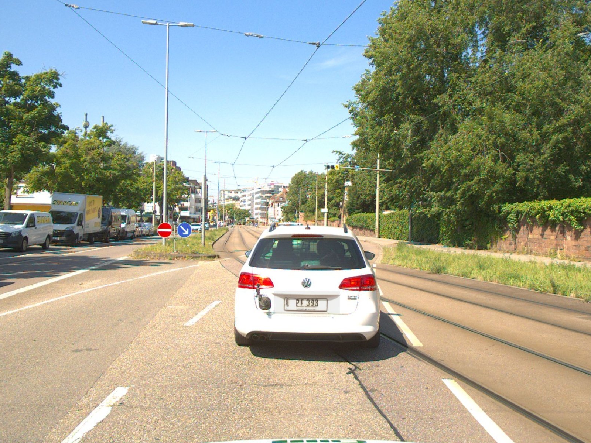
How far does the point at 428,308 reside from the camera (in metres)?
10.5

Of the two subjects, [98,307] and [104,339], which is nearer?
[104,339]

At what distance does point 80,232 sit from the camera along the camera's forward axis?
3660 cm

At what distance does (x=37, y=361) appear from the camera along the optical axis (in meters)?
6.26

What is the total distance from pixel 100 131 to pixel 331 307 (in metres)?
49.0

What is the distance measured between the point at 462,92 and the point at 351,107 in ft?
31.0

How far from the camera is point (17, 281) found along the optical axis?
14074 mm

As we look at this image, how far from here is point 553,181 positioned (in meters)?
32.5

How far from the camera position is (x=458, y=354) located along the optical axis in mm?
6949

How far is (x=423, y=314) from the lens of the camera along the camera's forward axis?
384 inches

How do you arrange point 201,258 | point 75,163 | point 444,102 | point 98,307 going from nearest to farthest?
point 98,307 → point 201,258 → point 444,102 → point 75,163

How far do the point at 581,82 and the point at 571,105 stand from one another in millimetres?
1291

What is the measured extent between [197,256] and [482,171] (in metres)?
16.1

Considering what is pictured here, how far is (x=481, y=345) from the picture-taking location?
7296mm

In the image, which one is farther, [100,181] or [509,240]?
[100,181]

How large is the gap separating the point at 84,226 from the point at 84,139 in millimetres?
17737

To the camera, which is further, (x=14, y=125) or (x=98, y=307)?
(x=14, y=125)

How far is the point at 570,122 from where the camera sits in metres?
32.4

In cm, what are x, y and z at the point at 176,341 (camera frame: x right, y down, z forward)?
(-149, 143, 744)

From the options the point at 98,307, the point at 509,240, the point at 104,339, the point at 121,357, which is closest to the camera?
the point at 121,357

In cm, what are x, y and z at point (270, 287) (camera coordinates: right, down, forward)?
(-26, 66, 628)

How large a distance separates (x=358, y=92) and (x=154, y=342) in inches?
1358

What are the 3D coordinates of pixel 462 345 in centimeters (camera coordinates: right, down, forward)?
(205, 146, 739)
